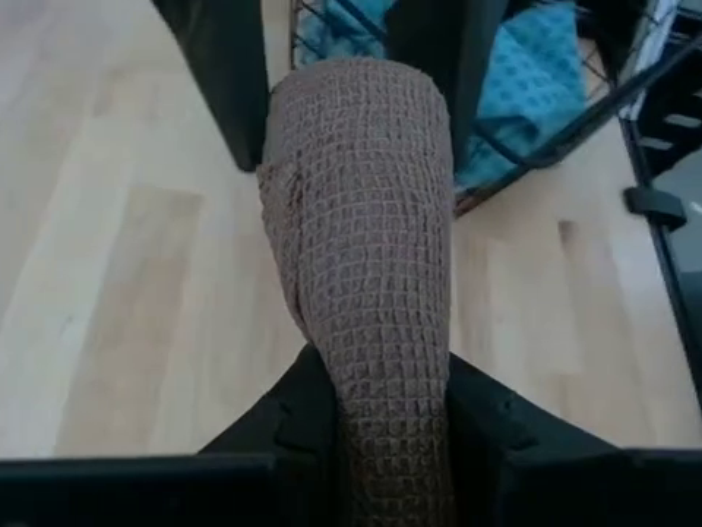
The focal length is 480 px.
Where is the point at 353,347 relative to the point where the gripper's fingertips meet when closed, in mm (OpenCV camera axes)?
(-5, -6, -28)

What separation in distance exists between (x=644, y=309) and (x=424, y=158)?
0.36m

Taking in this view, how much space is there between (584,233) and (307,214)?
36.6 cm

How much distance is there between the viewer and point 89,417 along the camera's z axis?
251mm

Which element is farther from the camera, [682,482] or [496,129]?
[496,129]

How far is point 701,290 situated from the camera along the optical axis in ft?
1.32

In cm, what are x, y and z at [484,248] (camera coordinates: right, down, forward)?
(10.2, -1.2, 36.8)

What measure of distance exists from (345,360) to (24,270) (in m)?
0.28

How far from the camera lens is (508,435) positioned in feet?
0.20

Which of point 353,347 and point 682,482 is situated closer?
point 682,482

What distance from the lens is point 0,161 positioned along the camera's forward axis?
11.94 inches

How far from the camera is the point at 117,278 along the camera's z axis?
28.8 centimetres

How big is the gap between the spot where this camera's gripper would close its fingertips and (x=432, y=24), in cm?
10.7

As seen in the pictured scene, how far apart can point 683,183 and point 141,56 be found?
511mm

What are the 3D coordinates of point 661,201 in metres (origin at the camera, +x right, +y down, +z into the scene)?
(0.276, -0.055, 0.430)

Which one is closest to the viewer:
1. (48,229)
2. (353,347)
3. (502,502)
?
(502,502)

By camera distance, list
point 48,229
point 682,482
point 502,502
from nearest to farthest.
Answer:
point 682,482, point 502,502, point 48,229

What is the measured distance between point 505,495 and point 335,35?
1.015 feet

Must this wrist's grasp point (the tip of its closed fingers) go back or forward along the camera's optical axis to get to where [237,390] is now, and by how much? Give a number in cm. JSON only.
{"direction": "forward", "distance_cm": 16.7}

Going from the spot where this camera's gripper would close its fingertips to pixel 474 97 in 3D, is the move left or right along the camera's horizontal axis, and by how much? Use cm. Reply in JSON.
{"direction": "right", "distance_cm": 3.1}

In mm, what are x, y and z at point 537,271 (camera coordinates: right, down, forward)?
(143, 6, 370)

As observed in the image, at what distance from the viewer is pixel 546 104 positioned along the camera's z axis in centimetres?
34.5

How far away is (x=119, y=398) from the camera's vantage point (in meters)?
0.26

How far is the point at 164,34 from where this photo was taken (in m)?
0.39

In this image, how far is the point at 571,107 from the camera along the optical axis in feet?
1.18

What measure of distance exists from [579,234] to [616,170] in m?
0.10
